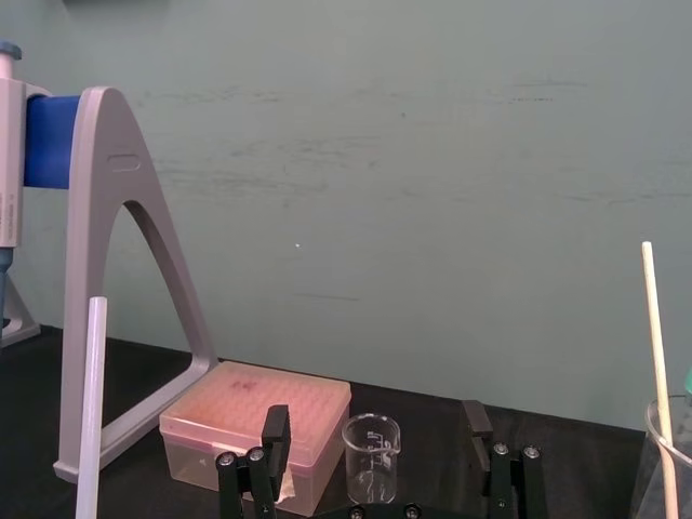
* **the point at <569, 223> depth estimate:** 58 cm.
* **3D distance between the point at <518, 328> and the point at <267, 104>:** 51 cm.
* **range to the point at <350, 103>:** 62 cm.
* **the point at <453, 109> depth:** 58 cm.
